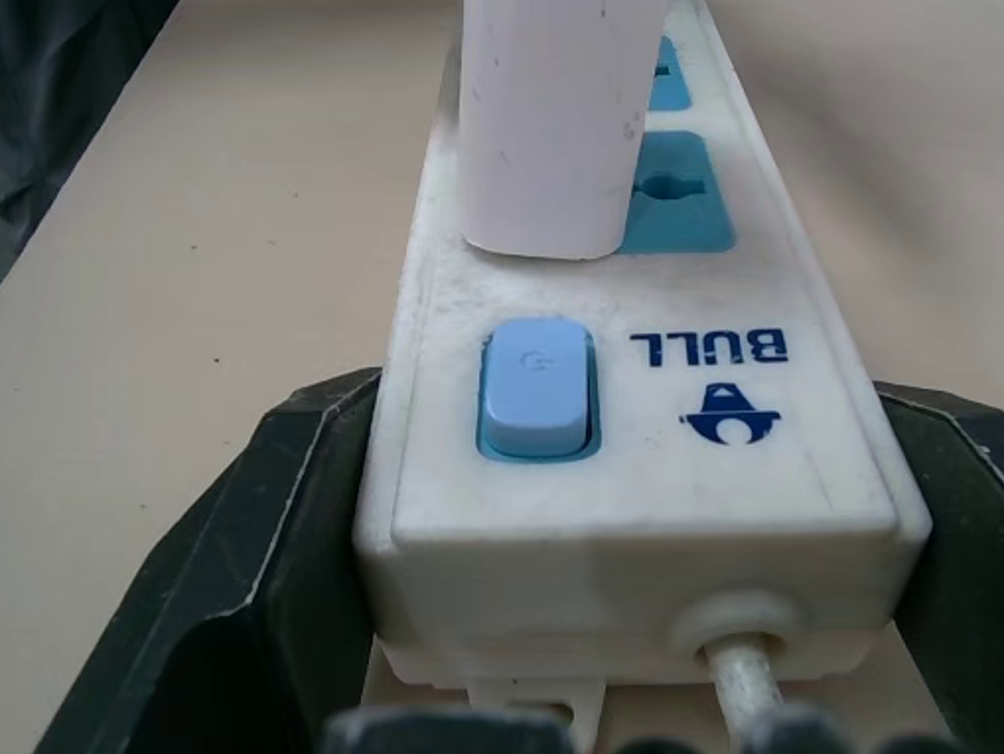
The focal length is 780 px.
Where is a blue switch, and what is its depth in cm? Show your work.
Location: (533, 385)
Opposite edges: (480, 388), (594, 388)
Apparent size = 594 - 480 = 114 px
Physical size ≈ 1.2 cm
Depth = focal length * physical size / apparent size = 780 * 1.2 / 114 = 8.2 cm
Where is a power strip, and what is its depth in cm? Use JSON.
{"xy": [626, 427], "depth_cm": 8.1}
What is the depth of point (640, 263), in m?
0.099
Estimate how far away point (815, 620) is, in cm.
7.9
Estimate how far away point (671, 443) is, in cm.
7.9
